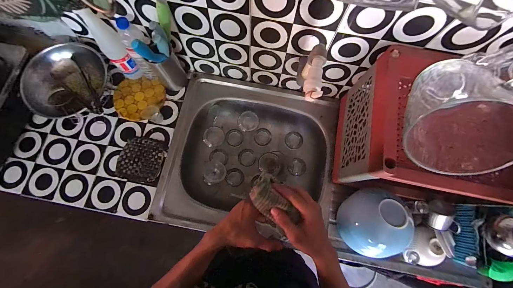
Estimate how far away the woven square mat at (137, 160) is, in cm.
69.4
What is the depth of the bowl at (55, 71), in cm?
68.8
